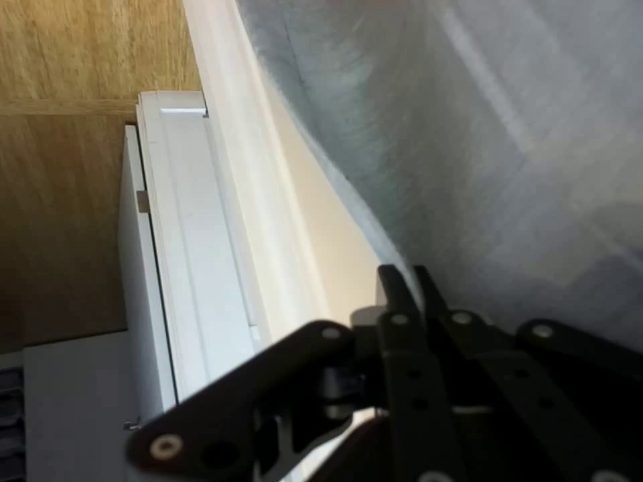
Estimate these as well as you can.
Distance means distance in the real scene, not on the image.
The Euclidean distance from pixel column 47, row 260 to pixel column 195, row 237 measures one hundred fifty-six centimetres.
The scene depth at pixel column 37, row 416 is three hundred forty-nine centimetres.
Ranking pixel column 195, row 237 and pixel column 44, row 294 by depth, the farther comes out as pixel column 44, row 294.
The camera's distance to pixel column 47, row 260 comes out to two hundred sixty-six centimetres.
